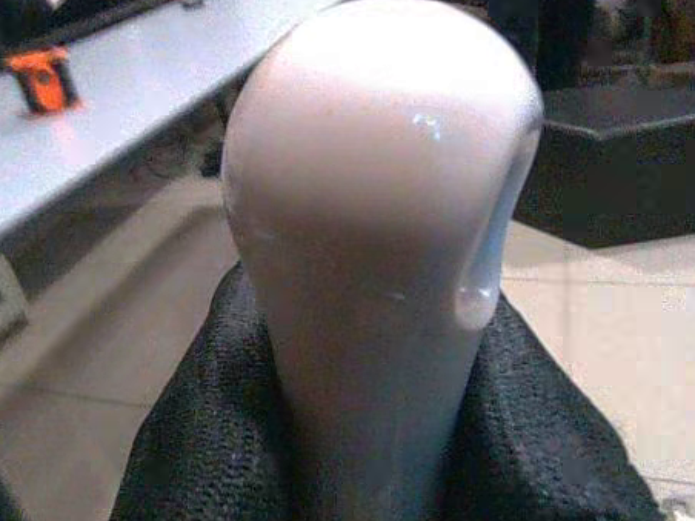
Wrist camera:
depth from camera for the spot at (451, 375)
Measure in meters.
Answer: 0.061 meters
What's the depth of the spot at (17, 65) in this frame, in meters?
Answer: 0.796 meters
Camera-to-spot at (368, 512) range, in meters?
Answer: 0.069 meters
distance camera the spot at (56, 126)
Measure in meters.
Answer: 0.750 meters
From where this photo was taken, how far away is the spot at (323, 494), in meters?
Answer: 0.068 meters
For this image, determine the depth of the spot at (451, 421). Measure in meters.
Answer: 0.066 meters
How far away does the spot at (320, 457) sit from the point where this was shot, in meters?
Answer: 0.064 meters
